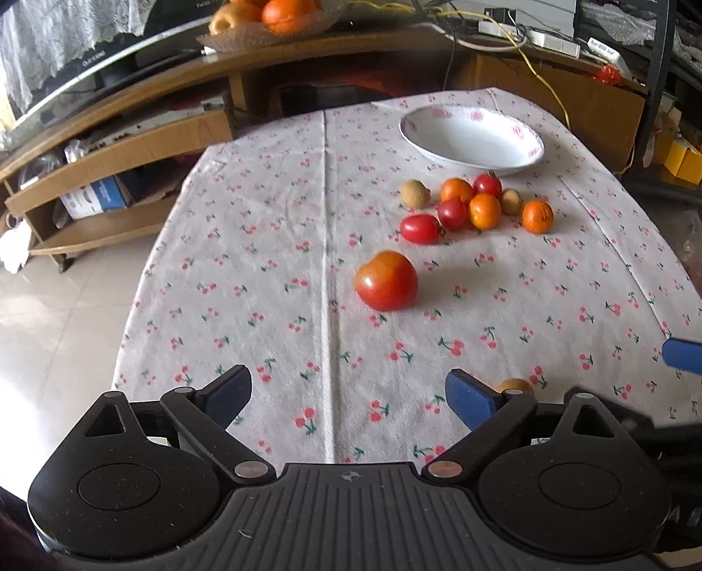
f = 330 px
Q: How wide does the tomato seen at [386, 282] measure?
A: 4.2 cm
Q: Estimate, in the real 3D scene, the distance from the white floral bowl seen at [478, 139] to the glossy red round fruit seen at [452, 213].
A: 19.1 cm
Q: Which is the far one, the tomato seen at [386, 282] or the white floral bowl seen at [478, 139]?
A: the white floral bowl
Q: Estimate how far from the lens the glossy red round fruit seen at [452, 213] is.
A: 27.2 cm
